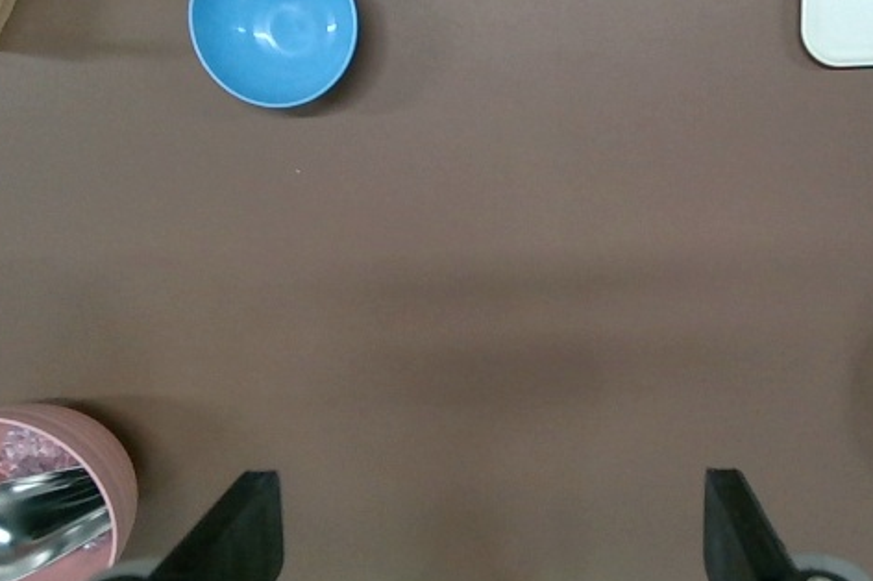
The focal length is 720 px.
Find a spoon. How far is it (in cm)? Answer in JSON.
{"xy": [6, 528], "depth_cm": 61.6}
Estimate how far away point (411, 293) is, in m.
0.650
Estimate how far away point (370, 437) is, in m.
0.675
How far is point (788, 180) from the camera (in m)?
0.630
